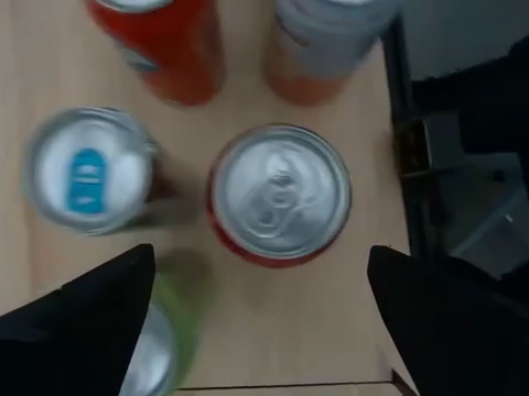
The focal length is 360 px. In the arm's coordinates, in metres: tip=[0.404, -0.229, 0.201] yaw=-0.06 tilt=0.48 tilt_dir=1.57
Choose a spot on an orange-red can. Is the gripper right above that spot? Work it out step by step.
Orange-red can: pixel (159, 44)
Spot straight below the gripper: (261, 259)
Error right in the picture ≈ -0.047 m
Error up in the picture ≈ 0.104 m
Picture right, in the arm's axes = (cos(yaw), sin(yaw)) = (cos(-0.06), sin(-0.06)) = (0.998, -0.060)
Picture up, in the arm's axes = (-sin(yaw), cos(yaw)) = (0.060, 0.998)
Move = error right · picture right + error up · picture up = -0.047 · (0.998, -0.060) + 0.104 · (0.060, 0.998) = (-0.041, 0.107) m
Target = tip + move = (0.404, -0.229) + (-0.041, 0.107) = (0.363, -0.122) m
Distance to move = √((-0.041)² + 0.107²) = 0.115 m
Lined up (within 0.02 m)? 0.115 ≥ 0.02, so no
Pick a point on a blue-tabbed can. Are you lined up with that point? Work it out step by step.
Blue-tabbed can: pixel (87, 171)
Spot straight below the gripper: (261, 259)
Error right in the picture ≈ -0.067 m
Error up in the picture ≈ 0.036 m
Picture right, in the arm's axes = (cos(yaw), sin(yaw)) = (cos(-0.06), sin(-0.06)) = (0.998, -0.060)
Picture up, in the arm's axes = (-sin(yaw), cos(yaw)) = (0.060, 0.998)
Move = error right · picture right + error up · picture up = -0.067 · (0.998, -0.060) + 0.036 · (0.060, 0.998) = (-0.065, 0.040) m
Target = tip + move = (0.404, -0.229) + (-0.065, 0.040) = (0.339, -0.189) m
Distance to move = √((-0.065)² + 0.040²) = 0.076 m
Lined up (within 0.02 m)? 0.076 ≥ 0.02, so no
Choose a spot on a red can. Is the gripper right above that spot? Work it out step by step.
Red can: pixel (280, 196)
Spot straight below the gripper: (261, 259)
Error right in the picture ≈ 0.008 m
Error up in the picture ≈ 0.027 m
Picture right, in the arm's axes = (cos(yaw), sin(yaw)) = (cos(-0.06), sin(-0.06)) = (0.998, -0.060)
Picture up, in the arm's axes = (-sin(yaw), cos(yaw)) = (0.060, 0.998)
Move = error right · picture right + error up · picture up = 0.008 · (0.998, -0.060) + 0.027 · (0.060, 0.998) = (0.010, 0.026) m
Target = tip + move = (0.404, -0.229) + (0.010, 0.026) = (0.414, -0.203) m
Distance to move = √(0.010² + 0.026²) = 0.028 m
Lined up (within 0.02 m)? 0.028 ≥ 0.02, so no
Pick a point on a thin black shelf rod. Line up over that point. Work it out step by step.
Thin black shelf rod: pixel (396, 110)
Spot straight below the gripper: (261, 259)
Error right in the picture ≈ 0.127 m
Error up in the picture ≈ 0.124 m
Picture right, in the arm's axes = (cos(yaw), sin(yaw)) = (cos(-0.06), sin(-0.06)) = (0.998, -0.060)
Picture up, in the arm's axes = (-sin(yaw), cos(yaw)) = (0.060, 0.998)
Move = error right · picture right + error up · picture up = 0.127 · (0.998, -0.060) + 0.124 · (0.060, 0.998) = (0.134, 0.116) m
Target = tip + move = (0.404, -0.229) + (0.134, 0.116) = (0.538, -0.113) m
Distance to move = √(0.134² + 0.116²) = 0.177 m
Lined up before moving (within 0.02 m)? 0.177 ≥ 0.02, so no
